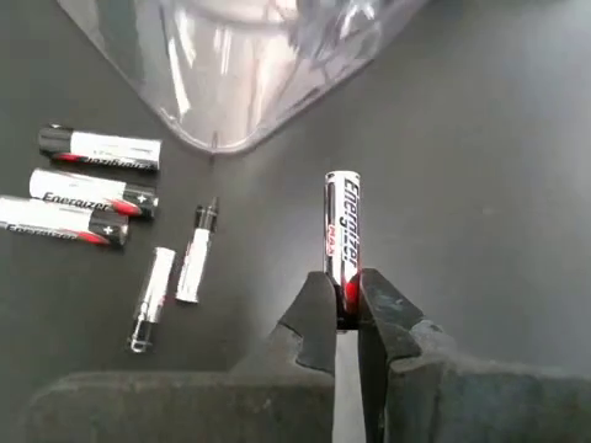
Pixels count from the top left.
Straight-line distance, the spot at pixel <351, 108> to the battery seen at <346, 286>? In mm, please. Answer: Roughly 153 millimetres
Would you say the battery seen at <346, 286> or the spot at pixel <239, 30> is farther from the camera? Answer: The spot at pixel <239, 30>
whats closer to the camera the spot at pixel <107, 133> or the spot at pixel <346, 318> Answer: The spot at pixel <346, 318>
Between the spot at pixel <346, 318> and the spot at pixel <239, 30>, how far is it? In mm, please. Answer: Roughly 192 millimetres
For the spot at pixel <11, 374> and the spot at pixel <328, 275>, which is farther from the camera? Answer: The spot at pixel <11, 374>
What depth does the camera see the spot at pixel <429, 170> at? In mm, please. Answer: Roughly 230 millimetres
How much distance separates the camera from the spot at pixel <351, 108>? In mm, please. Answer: Roughly 228 millimetres
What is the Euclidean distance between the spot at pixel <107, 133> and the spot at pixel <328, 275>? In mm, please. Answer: Roughly 141 millimetres
